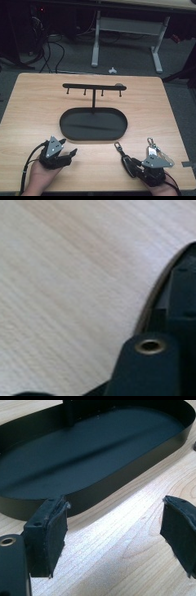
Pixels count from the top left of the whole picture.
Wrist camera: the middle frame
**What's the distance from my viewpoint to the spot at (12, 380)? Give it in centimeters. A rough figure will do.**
The depth is 14 centimeters.

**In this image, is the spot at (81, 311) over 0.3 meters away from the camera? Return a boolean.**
false

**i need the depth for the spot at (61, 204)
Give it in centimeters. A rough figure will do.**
It's roughly 18 centimeters from the lens.

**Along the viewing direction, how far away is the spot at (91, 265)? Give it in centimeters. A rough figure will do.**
Around 16 centimeters.

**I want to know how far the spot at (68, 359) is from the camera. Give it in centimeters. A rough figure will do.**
Around 14 centimeters.

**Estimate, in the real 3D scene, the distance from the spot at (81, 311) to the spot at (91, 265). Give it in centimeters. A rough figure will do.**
Just about 2 centimeters.

